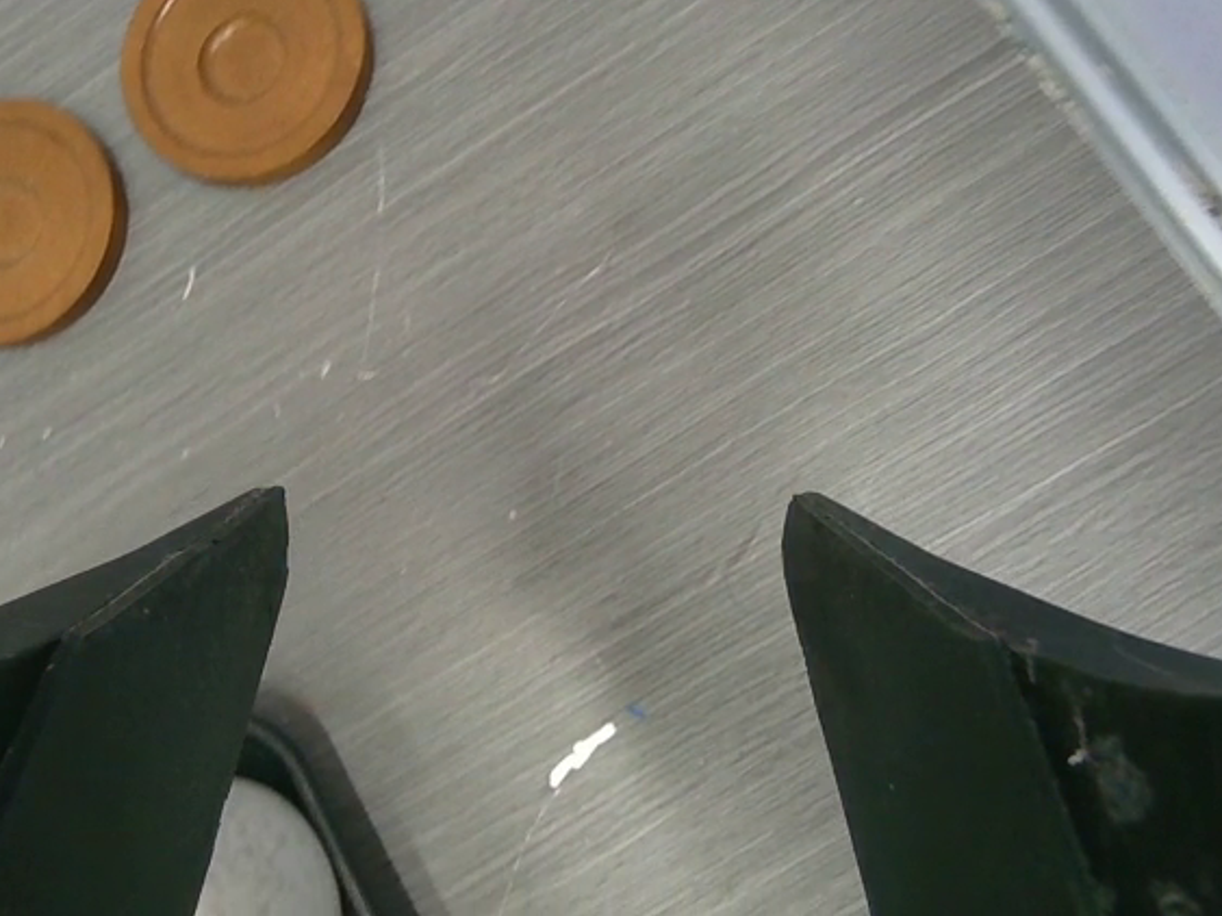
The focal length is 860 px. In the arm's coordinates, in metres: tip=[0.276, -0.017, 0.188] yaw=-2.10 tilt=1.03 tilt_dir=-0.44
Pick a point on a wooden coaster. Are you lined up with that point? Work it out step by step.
Wooden coaster: at (248, 48)
Spot straight below the gripper: (611, 523)
Gap right in the image ~ -0.147 m
Gap up in the image ~ 0.198 m
Image right, in the arm's axes = (cos(yaw), sin(yaw)) = (cos(-2.10), sin(-2.10)) = (-0.505, -0.863)
Image up, in the arm's axes = (-sin(yaw), cos(yaw)) = (0.863, -0.505)
Move = gap right * image right + gap up * image up = -0.147 * (-0.505, -0.863) + 0.198 * (0.863, -0.505) = (0.245, 0.027) m
Target = tip + move = (0.276, -0.017) + (0.245, 0.027) = (0.521, 0.010) m
Length of the move = sqrt(0.245**2 + 0.027**2) = 0.246 m
Lined up (within 0.02 m)? 0.246 >= 0.02, so no
